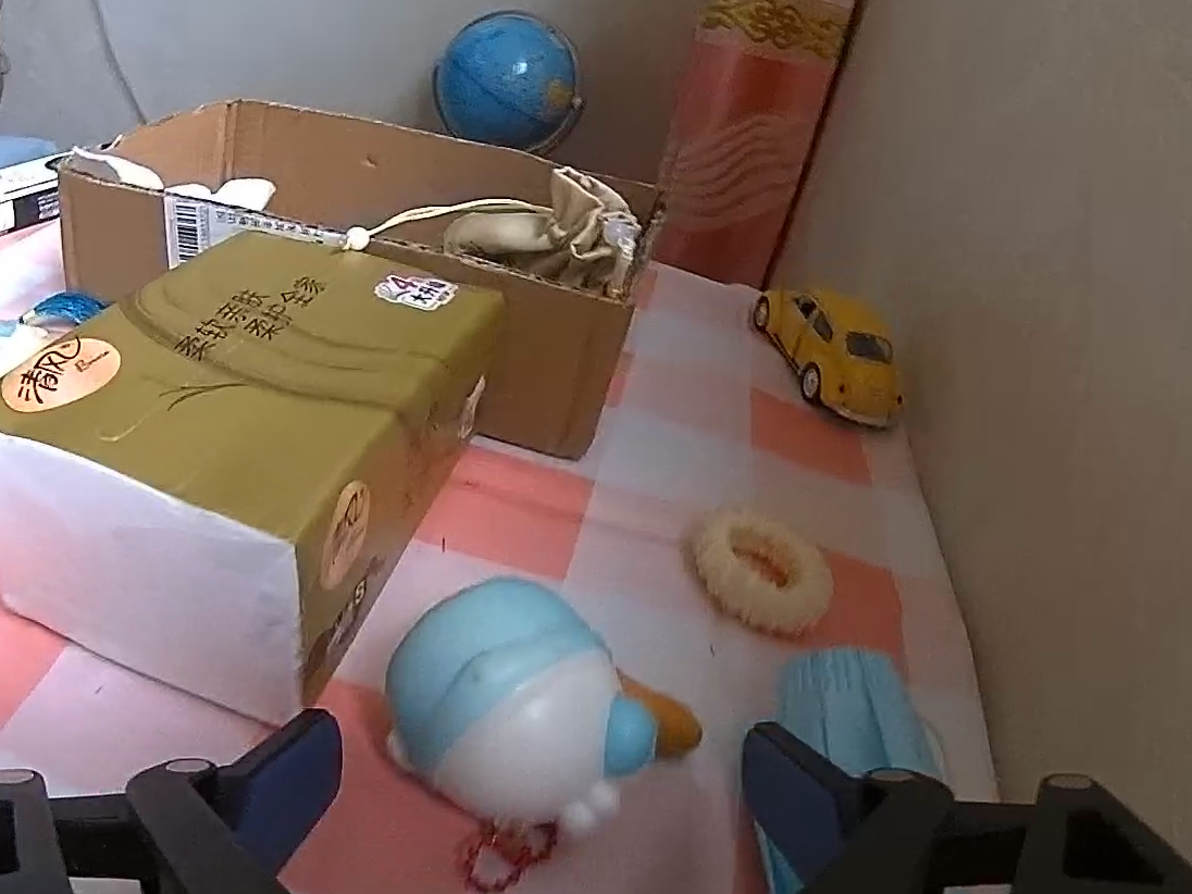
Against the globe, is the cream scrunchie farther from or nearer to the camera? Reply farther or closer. closer
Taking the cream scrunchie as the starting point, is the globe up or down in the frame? up
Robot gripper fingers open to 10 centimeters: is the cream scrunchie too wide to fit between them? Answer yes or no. no
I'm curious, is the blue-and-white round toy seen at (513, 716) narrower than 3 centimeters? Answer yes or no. no
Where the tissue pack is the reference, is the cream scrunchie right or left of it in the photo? right
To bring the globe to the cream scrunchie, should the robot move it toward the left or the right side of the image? right
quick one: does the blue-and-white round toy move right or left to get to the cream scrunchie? right
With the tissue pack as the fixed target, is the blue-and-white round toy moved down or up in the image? up
